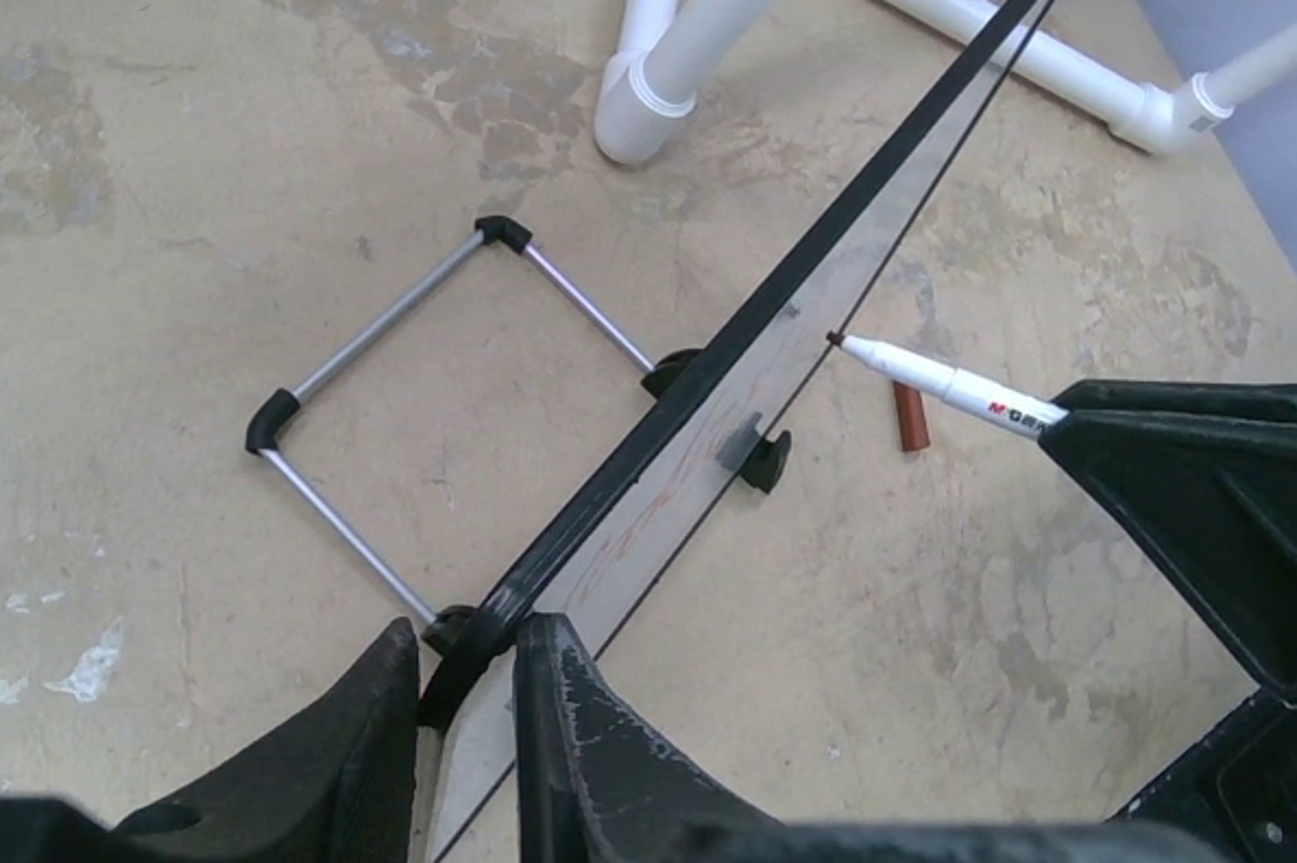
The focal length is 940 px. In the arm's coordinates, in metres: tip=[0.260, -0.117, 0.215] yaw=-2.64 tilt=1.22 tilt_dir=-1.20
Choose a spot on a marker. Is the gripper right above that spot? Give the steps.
Marker: pixel (951, 384)
Where the gripper would land: (483, 628)
Gap right in the picture ~ 0.130 m
Gap up in the picture ~ 0.076 m
Picture right, in the arm's axes = (cos(yaw), sin(yaw)) = (cos(-2.64), sin(-2.64)) = (-0.877, -0.481)
Picture up, in the arm's axes = (-sin(yaw), cos(yaw)) = (0.481, -0.877)
Move = gap right * picture right + gap up * picture up = 0.130 * (-0.877, -0.481) + 0.076 * (0.481, -0.877) = (-0.077, -0.129) m
Target = tip + move = (0.260, -0.117) + (-0.077, -0.129) = (0.183, -0.246) m
Distance to move = sqrt((-0.077)**2 + (-0.129)**2) = 0.150 m
Lined up (within 0.02 m)? 0.150 >= 0.02, so no
